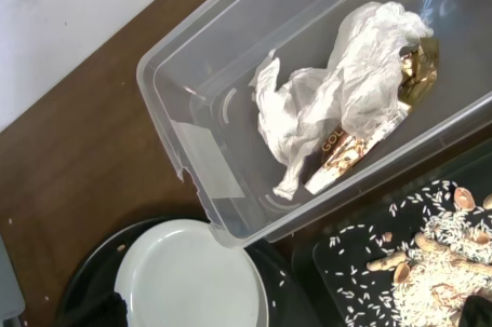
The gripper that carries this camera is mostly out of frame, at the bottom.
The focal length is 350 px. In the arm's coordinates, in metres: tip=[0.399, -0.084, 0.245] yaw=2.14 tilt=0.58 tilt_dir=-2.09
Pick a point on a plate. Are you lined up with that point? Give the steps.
Plate: pixel (189, 287)
Going straight down, the gripper lands at: (369, 241)
Gap right in the picture: about -0.194 m
Gap up in the picture: about -0.055 m
Picture right, in the arm's axes = (cos(yaw), sin(yaw)) = (cos(2.14), sin(2.14)) = (-0.539, 0.842)
Picture up, in the arm's axes = (-sin(yaw), cos(yaw)) = (-0.842, -0.539)
Move = gap right * picture right + gap up * picture up = -0.194 * (-0.539, 0.842) + (-0.055) * (-0.842, -0.539) = (0.151, -0.134) m
Target = tip + move = (0.399, -0.084) + (0.151, -0.134) = (0.550, -0.218) m
Distance to move = sqrt(0.151^2 + (-0.134)^2) = 0.202 m
Lined up (within 0.02 m)? 0.202 >= 0.02, so no
